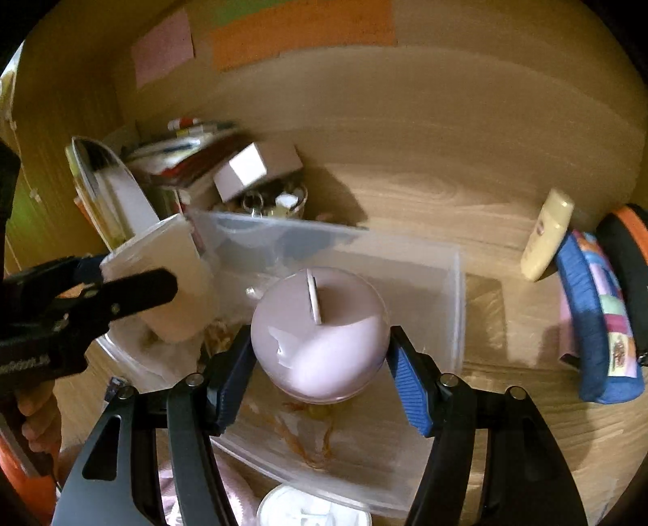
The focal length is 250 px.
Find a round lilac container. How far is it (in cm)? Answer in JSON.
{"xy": [325, 362], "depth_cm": 8.5}
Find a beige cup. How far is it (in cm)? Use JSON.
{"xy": [165, 245], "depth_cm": 11.7}
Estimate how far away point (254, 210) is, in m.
0.24
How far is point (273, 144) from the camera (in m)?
0.23
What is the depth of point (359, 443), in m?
0.14
